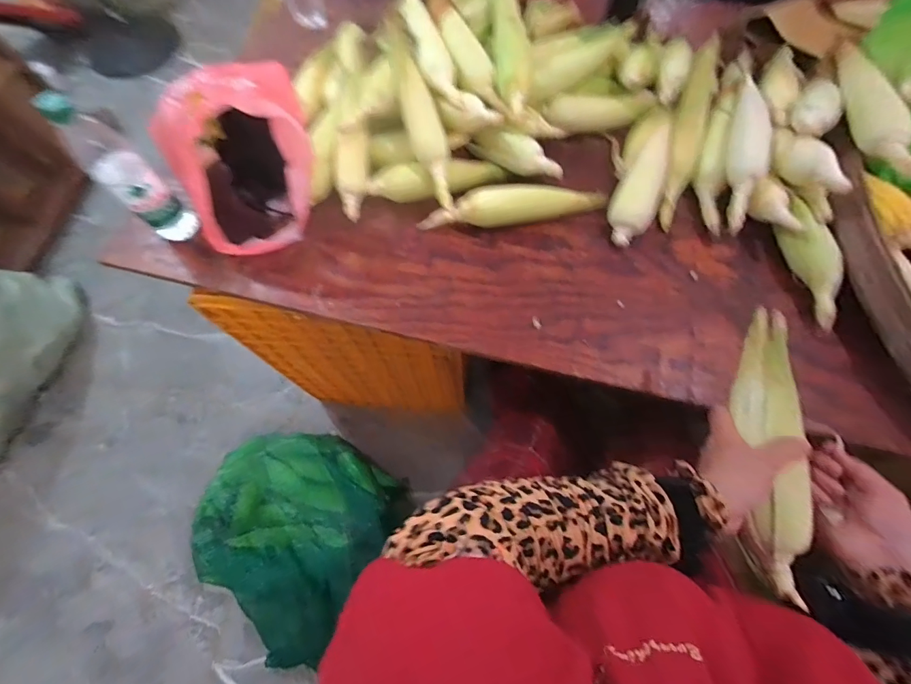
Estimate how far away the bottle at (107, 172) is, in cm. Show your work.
Edge pixels: (41, 91), (189, 239)
Physical span ~ 29.4 cm
Apparent span = sqrt((189 - 41)**2 + (239 - 91)**2) = 209 px
Focal length ~ 410 px
Depth = focal length * physical span / apparent span = 410 * 29.4 / 209 = 57.7 cm
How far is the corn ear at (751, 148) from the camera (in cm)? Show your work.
Edge pixels: (742, 61), (735, 234)
Physical span ~ 27.0 cm
Apparent span = sqrt((742 - 735)**2 + (234 - 61)**2) = 173 px
Depth = focal length * physical span / apparent span = 410 * 27.0 / 173 = 64.0 cm
